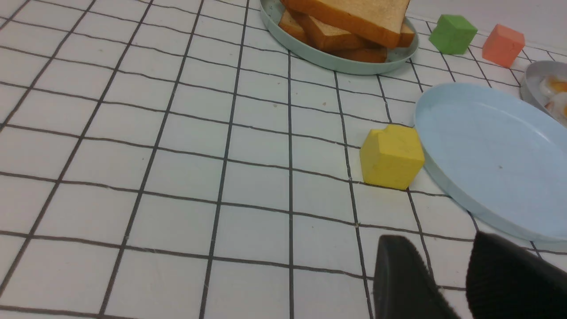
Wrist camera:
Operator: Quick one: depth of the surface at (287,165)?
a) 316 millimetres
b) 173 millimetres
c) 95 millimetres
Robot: a
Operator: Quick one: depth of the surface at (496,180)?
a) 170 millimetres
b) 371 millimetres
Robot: b
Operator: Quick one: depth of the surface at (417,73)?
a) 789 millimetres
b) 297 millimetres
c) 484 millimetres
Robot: c
